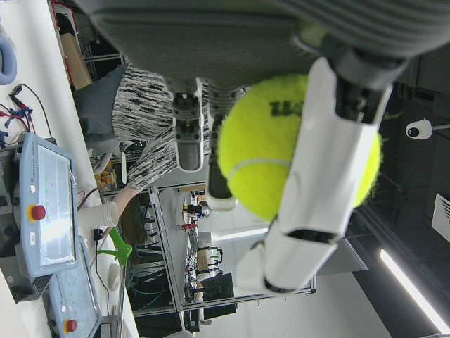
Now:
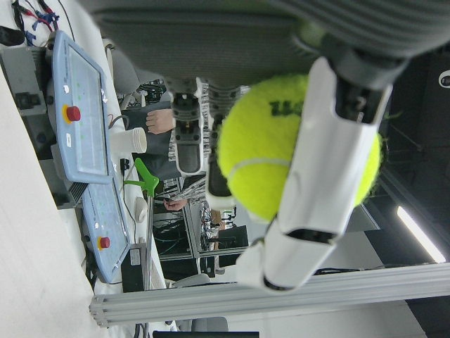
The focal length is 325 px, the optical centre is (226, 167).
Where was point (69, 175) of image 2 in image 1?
[31, 272]
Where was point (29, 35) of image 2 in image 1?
[1, 134]
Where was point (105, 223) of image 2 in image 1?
[73, 303]
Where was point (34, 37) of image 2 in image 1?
[7, 134]
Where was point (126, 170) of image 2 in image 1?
[99, 240]
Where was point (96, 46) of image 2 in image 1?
[71, 124]
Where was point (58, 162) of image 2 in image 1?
[20, 260]
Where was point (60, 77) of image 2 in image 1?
[26, 179]
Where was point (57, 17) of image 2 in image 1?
[30, 110]
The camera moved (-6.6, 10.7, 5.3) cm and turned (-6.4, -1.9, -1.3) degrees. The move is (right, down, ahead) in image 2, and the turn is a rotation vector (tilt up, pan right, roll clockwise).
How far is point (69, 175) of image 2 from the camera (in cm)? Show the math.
Same point in image 1: (31, 272)
Lens distortion: small
With the camera's turn undone = (31, 272) rotated by (6.4, 1.9, 1.3) degrees = (49, 228)
Disparity in y = 228 - 175 = 53 px
Pixels from centre = 228 - 167 = 61 px
Depth = (focal length * move down - pixels from centre * move ahead) / disparity = (325 * 10.7 - 61 * 5.3) / 53 = (3477.5 - 323.3) / 53 = 3154.2 / 53 = 59.5 cm
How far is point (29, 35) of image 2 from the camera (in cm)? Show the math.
Same point in image 1: (1, 134)
Lens distortion: small
With the camera's turn undone = (1, 134) rotated by (6.4, 1.9, 1.3) degrees = (14, 93)
Disparity in y = 93 - 35 = 58 px
Pixels from centre = 93 - 167 = -74 px
Depth = (focal length * move down - pixels from centre * move ahead) / disparity = (325 * 10.7 - (-74) * 5.3) / 58 = (3477.5 - (-392.2)) / 58 = 3869.7 / 58 = 66.7 cm
